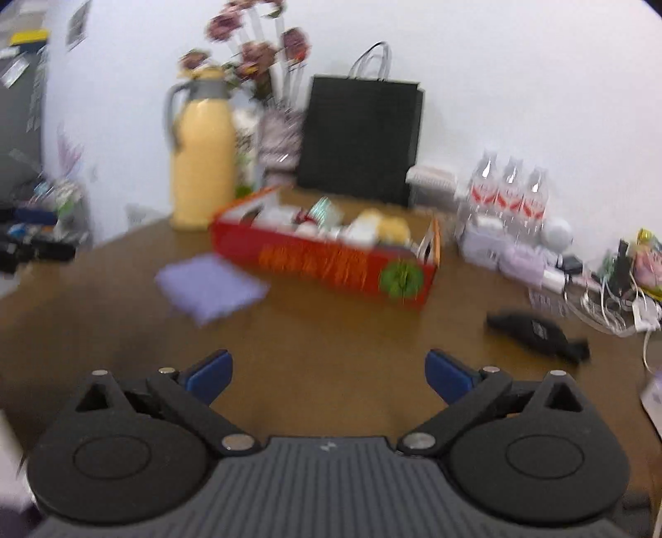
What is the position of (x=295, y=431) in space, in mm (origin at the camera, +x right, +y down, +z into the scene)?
(-28, 119, 220)

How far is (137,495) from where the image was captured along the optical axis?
0.04m

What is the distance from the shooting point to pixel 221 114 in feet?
1.59

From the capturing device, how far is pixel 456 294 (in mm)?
437

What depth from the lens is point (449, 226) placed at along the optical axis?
0.58 metres

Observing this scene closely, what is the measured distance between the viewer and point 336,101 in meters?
0.57

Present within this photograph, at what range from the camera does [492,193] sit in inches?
22.76

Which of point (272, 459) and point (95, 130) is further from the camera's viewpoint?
point (95, 130)

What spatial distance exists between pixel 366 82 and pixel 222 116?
0.957 ft

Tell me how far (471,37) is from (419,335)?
0.65 metres

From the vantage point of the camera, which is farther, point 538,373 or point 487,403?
point 538,373

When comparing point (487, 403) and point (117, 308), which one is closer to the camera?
point (487, 403)

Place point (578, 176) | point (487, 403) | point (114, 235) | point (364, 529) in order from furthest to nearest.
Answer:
point (114, 235)
point (578, 176)
point (487, 403)
point (364, 529)

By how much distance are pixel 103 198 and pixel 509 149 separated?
172.6 cm

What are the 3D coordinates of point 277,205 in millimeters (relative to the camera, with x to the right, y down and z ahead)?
(-108, -146, 604)

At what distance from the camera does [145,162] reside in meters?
1.02

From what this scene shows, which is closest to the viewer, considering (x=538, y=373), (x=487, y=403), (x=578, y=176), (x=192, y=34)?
(x=487, y=403)

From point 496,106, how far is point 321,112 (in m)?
0.39

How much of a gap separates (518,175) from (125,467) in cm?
72.2

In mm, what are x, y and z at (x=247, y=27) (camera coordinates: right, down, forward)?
(-242, -721, 645)

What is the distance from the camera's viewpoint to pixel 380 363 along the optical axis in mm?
298

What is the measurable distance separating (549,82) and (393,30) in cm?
37.4

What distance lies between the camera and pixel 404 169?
1.869ft
